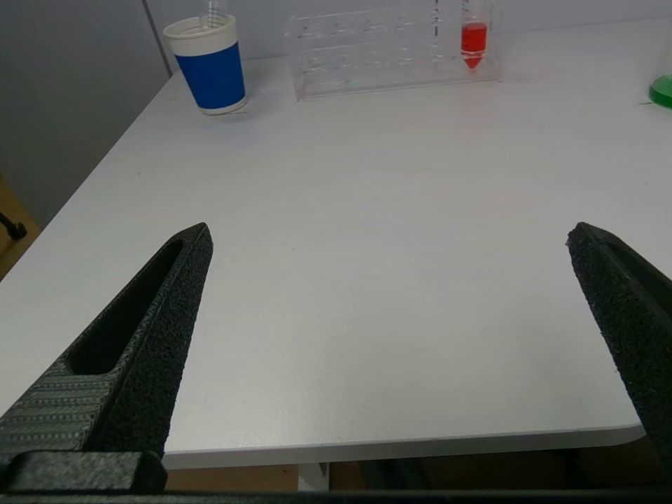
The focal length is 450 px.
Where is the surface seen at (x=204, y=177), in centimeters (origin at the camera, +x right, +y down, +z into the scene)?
(-12.4, -7.1, 43.2)

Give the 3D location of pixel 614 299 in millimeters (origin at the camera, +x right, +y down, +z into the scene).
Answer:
(61, 11, 96)

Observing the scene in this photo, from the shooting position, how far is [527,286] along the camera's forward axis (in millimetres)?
277

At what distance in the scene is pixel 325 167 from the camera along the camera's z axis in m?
0.417

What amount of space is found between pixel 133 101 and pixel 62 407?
32.64 inches

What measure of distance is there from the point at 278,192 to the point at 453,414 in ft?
0.799

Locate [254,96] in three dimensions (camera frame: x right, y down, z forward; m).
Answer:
(-0.103, -0.198, 0.576)

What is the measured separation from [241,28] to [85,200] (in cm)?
39.3

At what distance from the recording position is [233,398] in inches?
9.67

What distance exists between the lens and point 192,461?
0.748 feet

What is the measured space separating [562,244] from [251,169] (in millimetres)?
279

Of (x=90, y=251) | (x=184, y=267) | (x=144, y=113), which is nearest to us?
(x=184, y=267)

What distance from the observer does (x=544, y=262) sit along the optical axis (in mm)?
291

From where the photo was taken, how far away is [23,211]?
84.36 inches

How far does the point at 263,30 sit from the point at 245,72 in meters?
0.081

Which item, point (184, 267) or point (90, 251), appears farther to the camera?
point (90, 251)

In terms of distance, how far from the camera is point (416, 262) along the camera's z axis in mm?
307

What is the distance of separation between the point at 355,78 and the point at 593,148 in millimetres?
287

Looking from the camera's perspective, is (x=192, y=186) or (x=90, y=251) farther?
(x=192, y=186)

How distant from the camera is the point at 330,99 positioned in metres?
0.538

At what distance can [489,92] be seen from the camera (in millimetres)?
500

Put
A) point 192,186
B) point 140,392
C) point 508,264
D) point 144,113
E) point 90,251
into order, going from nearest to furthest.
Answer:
point 140,392 < point 508,264 < point 90,251 < point 192,186 < point 144,113

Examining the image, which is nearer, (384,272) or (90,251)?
(384,272)
